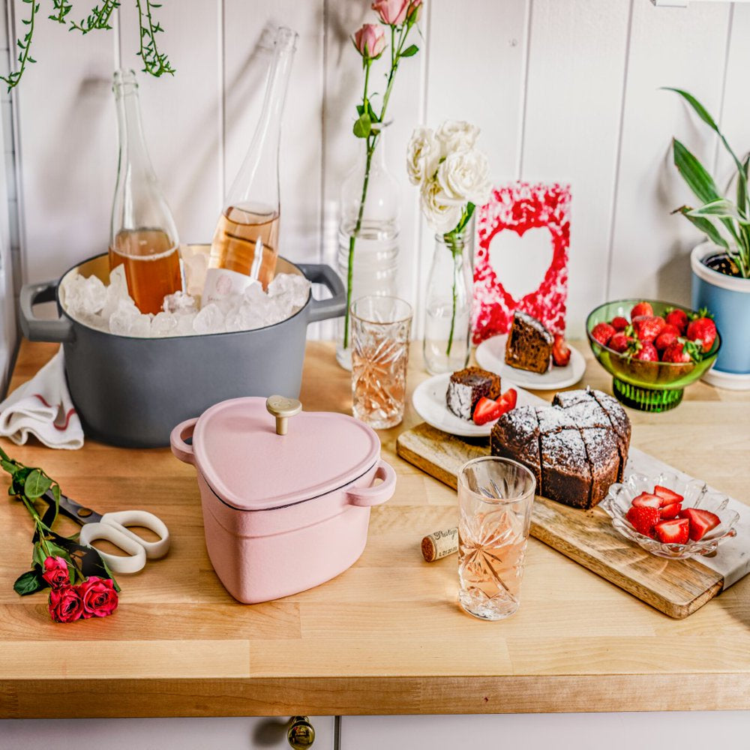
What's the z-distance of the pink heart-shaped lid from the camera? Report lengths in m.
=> Seen from the camera, the pink heart-shaped lid lies at a depth of 1.37 m.
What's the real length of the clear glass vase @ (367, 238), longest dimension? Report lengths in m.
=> The span of the clear glass vase @ (367, 238) along its longest direction is 0.28 m.
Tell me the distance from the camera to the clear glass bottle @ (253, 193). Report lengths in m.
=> The distance between the camera and the clear glass bottle @ (253, 193) comes out to 1.69 m.
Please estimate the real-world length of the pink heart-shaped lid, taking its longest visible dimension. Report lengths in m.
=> The maximum extent of the pink heart-shaped lid is roughly 0.17 m.
